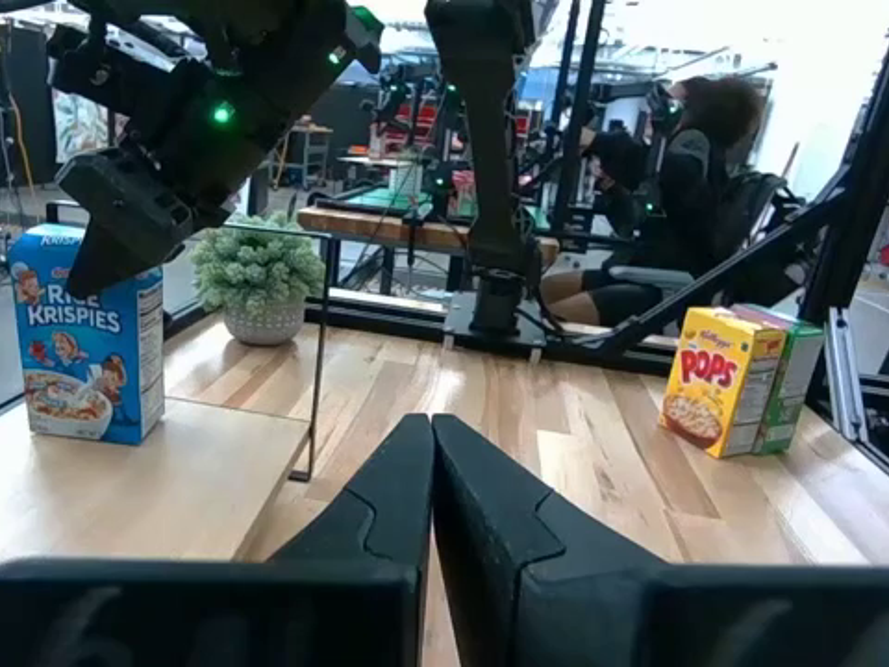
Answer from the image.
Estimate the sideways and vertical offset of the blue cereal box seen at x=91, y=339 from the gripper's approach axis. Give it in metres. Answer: 0.187 left and 0.069 down
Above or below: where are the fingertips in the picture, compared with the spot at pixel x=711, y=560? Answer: above
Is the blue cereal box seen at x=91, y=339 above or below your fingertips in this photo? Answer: above
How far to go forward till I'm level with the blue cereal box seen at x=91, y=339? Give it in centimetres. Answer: 24.3
